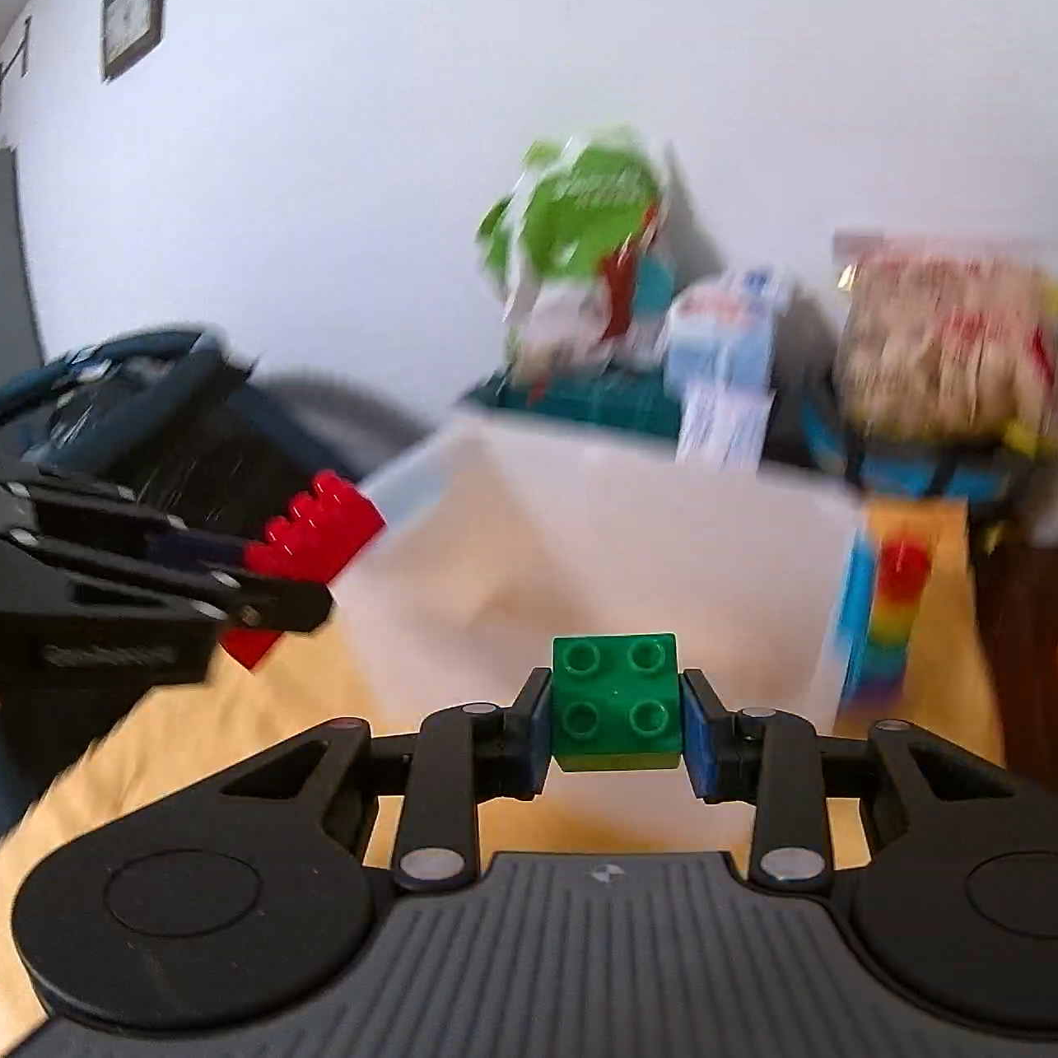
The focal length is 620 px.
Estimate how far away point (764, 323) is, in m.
0.526
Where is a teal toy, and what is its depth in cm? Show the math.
Location: (612, 684)
Endpoints: (614, 635), (617, 769)
Apparent span = √((617 - 614)² + (769 - 635)²) = 134 px
Actual span ≈ 3.0 cm
Distance = focal length × actual span / apparent span = 620 × 3.0 / 134 = 13.9 cm
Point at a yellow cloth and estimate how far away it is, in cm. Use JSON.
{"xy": [187, 733], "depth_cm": 33.4}
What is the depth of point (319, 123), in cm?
67.3
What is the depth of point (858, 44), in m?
0.442
